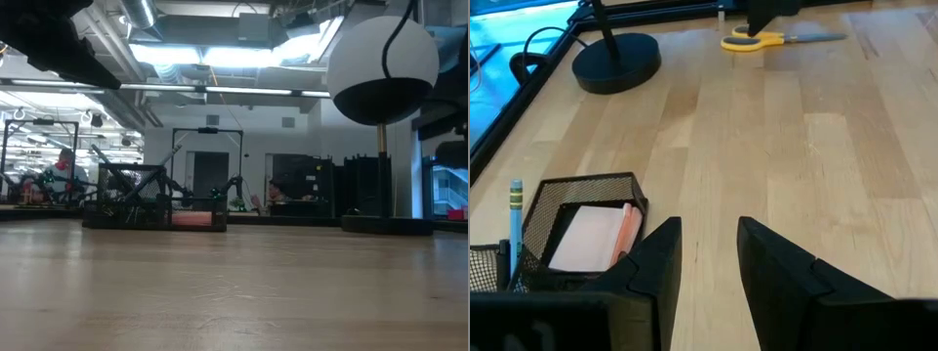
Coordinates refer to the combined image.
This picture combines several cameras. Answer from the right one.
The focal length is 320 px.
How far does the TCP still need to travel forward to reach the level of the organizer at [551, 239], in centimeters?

19.9 cm

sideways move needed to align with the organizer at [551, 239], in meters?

0.145 m to the left

